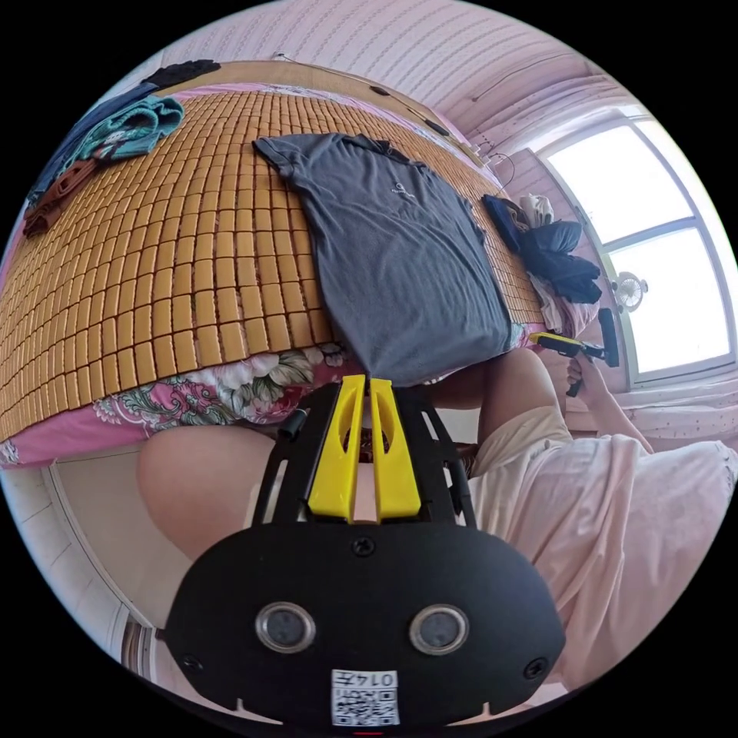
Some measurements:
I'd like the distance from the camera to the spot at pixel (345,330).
Close to 24.6 centimetres.
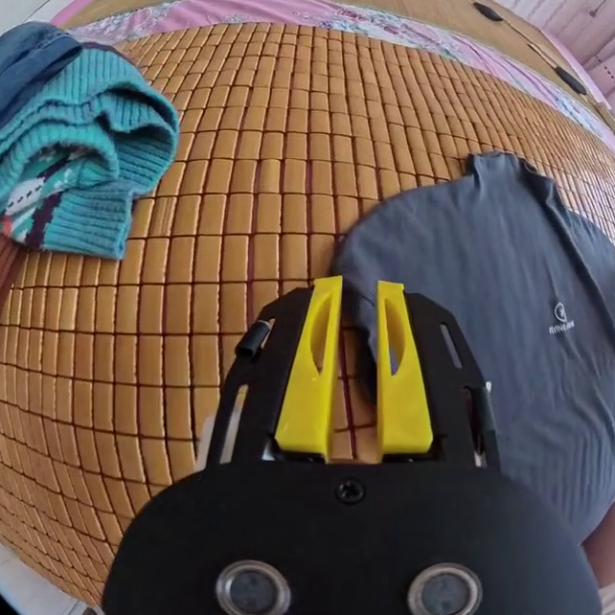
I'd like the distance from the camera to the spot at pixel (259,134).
Close to 24.3 centimetres.
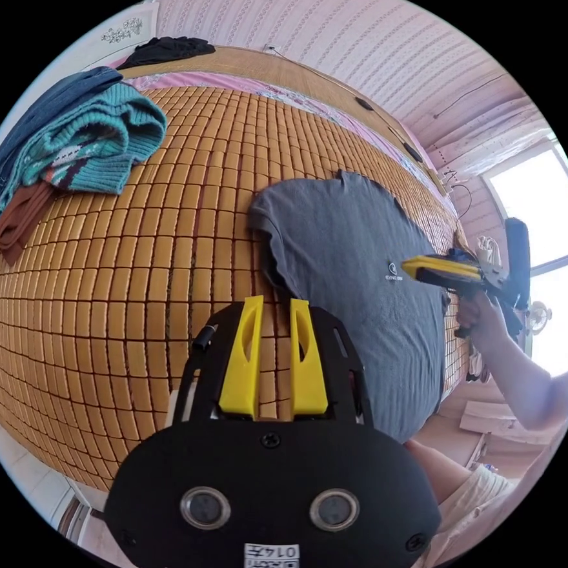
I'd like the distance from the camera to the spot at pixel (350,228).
Close to 31.1 centimetres.
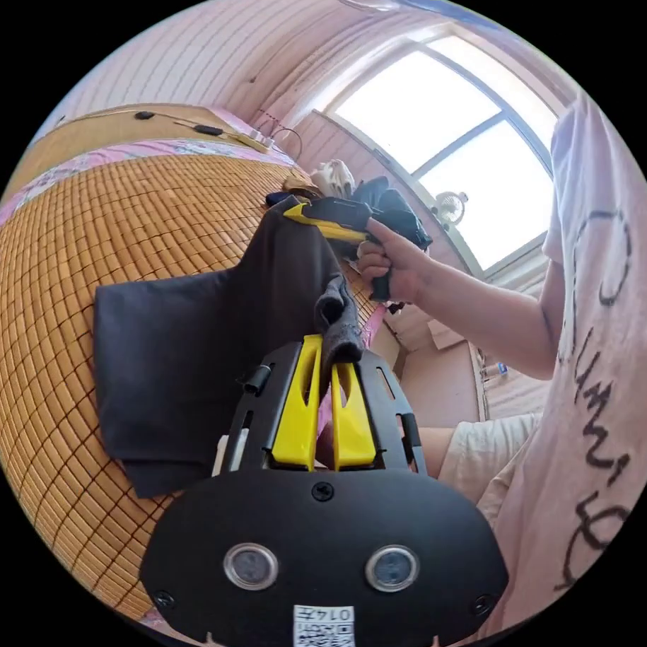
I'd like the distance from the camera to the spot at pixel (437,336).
Close to 148.2 centimetres.
